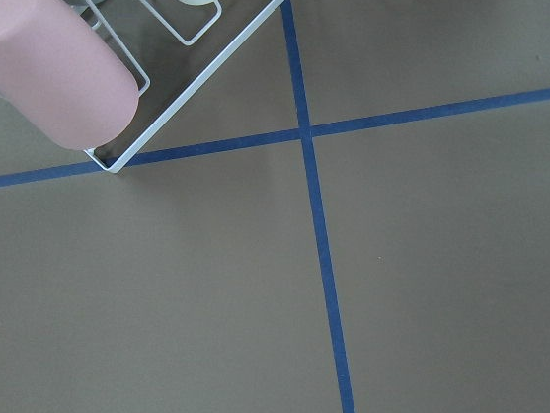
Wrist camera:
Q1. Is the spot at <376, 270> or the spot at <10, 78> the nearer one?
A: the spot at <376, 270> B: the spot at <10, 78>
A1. B

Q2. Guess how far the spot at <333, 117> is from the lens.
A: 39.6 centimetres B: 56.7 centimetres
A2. A

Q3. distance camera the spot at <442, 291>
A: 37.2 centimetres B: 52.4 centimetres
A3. A

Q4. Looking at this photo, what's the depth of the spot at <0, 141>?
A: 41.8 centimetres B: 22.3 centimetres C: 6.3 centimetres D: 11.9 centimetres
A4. A

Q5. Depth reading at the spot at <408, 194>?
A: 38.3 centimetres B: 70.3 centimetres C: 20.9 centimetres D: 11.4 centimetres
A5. A

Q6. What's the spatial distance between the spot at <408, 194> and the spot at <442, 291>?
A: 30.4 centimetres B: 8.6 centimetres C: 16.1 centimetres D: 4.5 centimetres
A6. B

